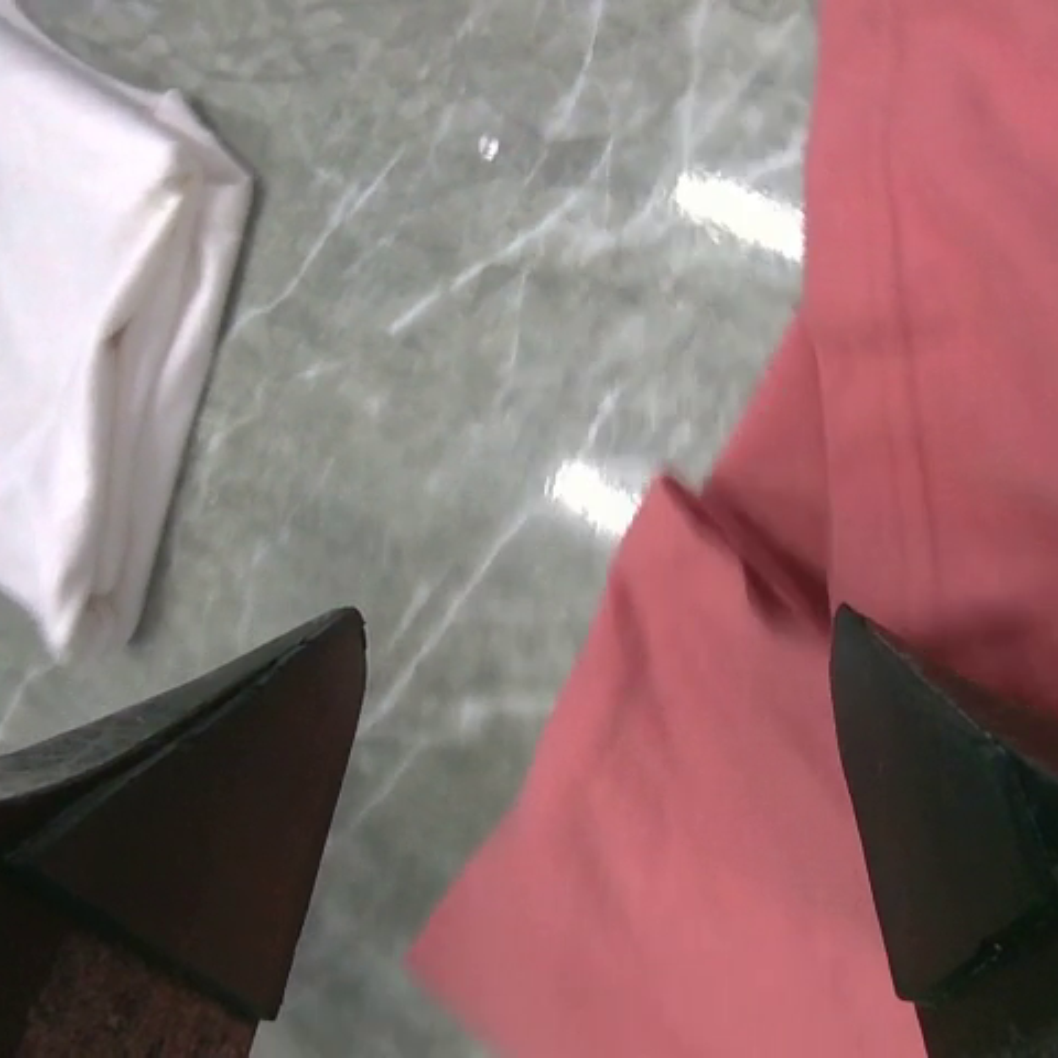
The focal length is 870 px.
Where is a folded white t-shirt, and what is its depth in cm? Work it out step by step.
Pixel: (34, 331)
Edge pixels: (77, 60), (77, 653)
Apparent span = 653 - 60 = 593 px
Actual span ≈ 23.1 cm
Distance from the camera = focal length × actual span / apparent span = 870 × 23.1 / 593 = 33.9 cm
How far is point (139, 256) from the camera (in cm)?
29.8
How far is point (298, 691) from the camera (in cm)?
12.0
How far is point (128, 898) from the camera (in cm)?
8.0
